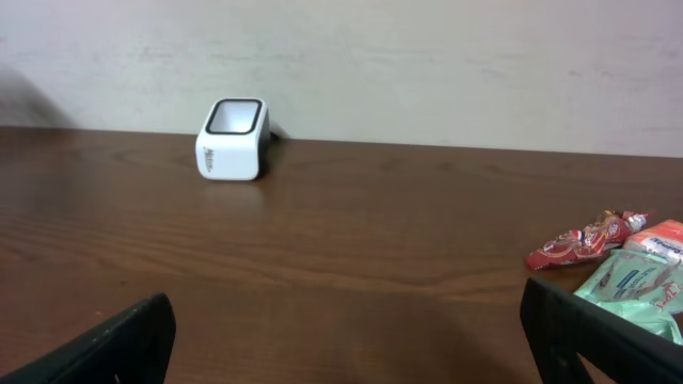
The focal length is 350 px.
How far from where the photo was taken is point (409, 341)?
0.278 meters

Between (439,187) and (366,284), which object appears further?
(439,187)

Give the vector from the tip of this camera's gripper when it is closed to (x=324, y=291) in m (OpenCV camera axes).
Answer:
(-0.012, 0.060, 0.229)

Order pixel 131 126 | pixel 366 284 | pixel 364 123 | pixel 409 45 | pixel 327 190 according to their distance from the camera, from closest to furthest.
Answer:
1. pixel 366 284
2. pixel 327 190
3. pixel 409 45
4. pixel 364 123
5. pixel 131 126

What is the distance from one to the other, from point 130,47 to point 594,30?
2.414 ft

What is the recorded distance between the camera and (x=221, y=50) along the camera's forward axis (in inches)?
22.64

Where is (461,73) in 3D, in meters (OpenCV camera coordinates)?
(0.195, -0.186, 0.545)

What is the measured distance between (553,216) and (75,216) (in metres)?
0.596

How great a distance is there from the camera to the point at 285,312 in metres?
0.303

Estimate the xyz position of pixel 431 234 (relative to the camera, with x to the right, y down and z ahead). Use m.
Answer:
(0.107, 0.050, 0.396)

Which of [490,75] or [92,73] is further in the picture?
[92,73]

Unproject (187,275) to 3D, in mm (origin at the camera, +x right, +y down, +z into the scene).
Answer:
(-149, 84, 340)

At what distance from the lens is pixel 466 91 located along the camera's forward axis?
55.8 centimetres

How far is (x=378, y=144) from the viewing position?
2.028 feet

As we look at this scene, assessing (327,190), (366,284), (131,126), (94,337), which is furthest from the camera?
(131,126)

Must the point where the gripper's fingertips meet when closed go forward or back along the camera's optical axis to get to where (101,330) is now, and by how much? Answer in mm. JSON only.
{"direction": "back", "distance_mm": 26}

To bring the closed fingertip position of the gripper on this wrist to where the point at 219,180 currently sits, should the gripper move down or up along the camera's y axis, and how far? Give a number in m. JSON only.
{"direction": "up", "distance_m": 0.049}

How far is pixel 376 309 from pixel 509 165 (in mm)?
369

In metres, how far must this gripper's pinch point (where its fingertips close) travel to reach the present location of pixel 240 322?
0.228

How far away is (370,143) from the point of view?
2.029 feet

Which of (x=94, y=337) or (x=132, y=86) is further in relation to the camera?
(x=132, y=86)

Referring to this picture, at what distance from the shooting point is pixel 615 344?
0.213ft

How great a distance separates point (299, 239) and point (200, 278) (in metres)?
0.110

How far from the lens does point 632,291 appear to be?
0.905ft

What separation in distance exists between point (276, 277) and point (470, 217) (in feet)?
0.802

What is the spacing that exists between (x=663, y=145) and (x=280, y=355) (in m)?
0.680

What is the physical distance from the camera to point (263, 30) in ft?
1.809
